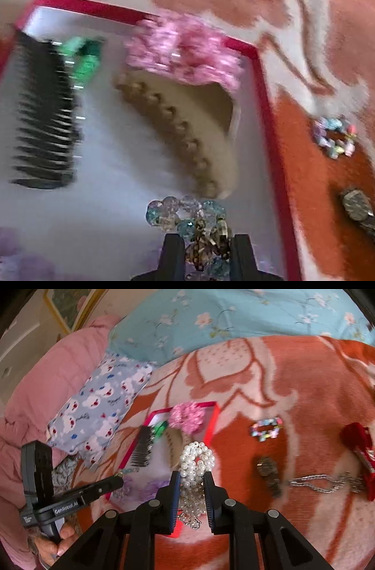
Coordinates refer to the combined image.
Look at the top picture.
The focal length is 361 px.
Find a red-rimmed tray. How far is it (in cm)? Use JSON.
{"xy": [249, 159], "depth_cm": 27.8}
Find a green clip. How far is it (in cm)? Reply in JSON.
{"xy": [84, 56], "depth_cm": 26.7}
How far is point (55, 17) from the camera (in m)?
0.281
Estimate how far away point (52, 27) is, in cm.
27.6
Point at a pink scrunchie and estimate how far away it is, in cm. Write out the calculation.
Pixel: (185, 53)
Edges: (136, 32), (241, 67)
Size in pixels = sqrt((241 - 136)**2 + (67 - 32)**2) = 111 px
Actual size ~ 9.2 cm
Distance = focal length * actual size / size in pixels = 361 * 9.2 / 111 = 29.9 cm
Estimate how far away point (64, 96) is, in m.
0.226
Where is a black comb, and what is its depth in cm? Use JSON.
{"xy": [46, 123], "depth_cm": 20.8}
